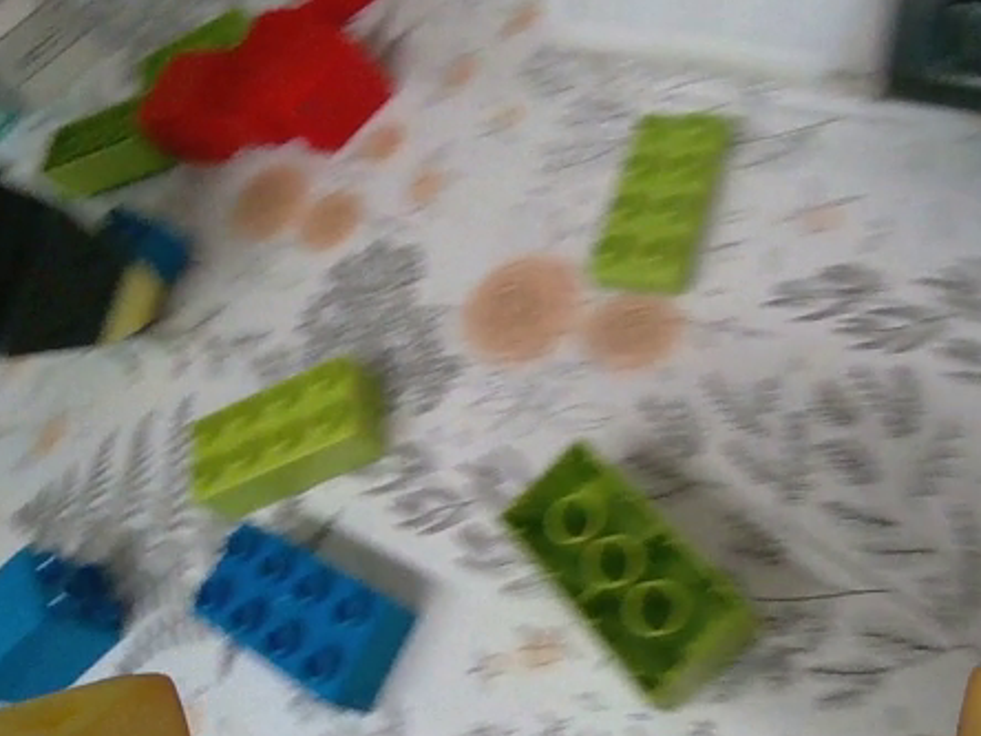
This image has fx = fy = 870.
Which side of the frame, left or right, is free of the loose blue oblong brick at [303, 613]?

right

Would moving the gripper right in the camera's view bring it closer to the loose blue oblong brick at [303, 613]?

no

